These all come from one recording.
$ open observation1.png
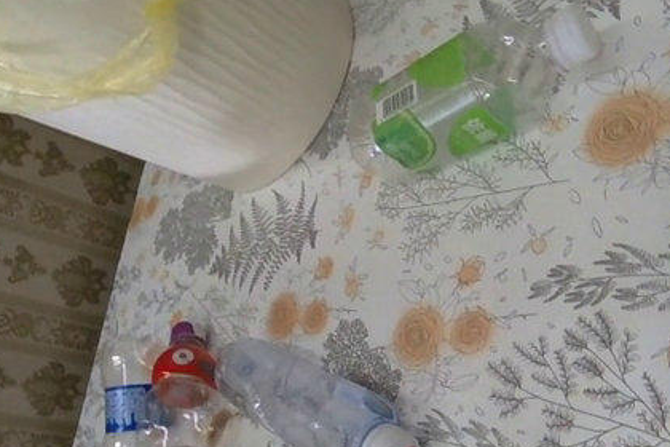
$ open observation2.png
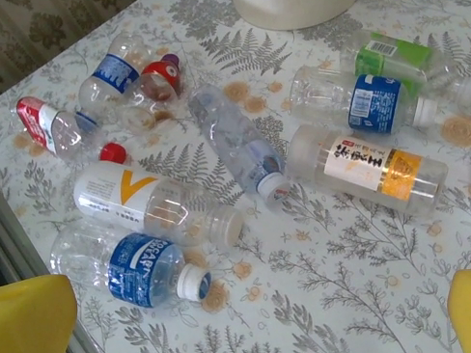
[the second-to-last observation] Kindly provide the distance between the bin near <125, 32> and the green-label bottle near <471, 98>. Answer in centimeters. ~23cm.
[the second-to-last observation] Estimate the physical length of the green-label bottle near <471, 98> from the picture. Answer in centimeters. ~16cm.
